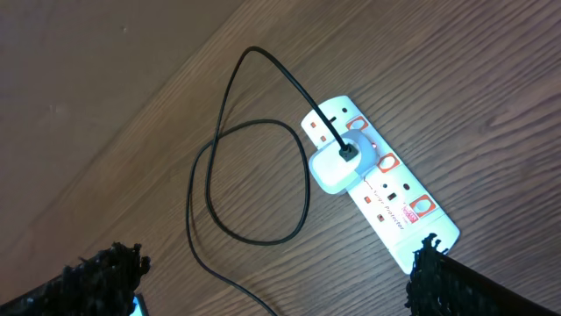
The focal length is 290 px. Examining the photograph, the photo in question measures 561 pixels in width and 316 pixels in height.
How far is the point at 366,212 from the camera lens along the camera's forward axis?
300 mm

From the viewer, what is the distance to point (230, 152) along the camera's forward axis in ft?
1.42

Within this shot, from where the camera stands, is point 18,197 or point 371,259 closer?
point 371,259

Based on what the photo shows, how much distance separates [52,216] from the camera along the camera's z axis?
65.1 centimetres

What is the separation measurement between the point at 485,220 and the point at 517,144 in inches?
3.10

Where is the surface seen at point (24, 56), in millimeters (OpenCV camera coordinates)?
(-351, -139, 391)

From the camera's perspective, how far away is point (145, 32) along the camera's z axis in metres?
0.44

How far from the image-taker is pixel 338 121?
330 millimetres

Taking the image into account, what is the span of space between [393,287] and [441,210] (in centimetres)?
9.7

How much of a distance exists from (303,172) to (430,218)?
155mm

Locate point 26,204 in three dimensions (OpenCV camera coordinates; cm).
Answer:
(-56.3, 10.6, 63.1)

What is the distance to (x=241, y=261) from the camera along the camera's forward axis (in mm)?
391

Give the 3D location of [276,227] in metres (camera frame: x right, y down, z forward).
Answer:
(-0.002, 0.093, 0.375)

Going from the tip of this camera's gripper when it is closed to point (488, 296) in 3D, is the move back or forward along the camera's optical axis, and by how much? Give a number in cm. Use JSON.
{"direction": "back", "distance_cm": 3.2}

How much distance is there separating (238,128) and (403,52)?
0.24 metres

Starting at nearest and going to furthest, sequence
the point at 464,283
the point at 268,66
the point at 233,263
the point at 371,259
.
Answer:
the point at 464,283 → the point at 371,259 → the point at 233,263 → the point at 268,66

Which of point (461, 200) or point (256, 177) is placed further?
point (256, 177)

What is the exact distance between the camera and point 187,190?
1.515 ft

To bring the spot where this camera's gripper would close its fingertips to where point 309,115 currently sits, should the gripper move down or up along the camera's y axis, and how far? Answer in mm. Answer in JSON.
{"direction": "up", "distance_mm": 85}

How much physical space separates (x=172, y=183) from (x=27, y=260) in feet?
1.65

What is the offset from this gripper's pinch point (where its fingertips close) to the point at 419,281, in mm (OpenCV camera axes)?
(46, 5, -4)

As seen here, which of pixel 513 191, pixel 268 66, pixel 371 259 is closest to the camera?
pixel 513 191

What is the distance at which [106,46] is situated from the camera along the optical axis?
0.43 meters

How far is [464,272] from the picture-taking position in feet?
0.24

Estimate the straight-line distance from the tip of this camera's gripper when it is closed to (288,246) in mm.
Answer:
279

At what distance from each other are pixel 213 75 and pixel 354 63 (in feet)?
0.78

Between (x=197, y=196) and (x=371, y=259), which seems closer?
(x=371, y=259)
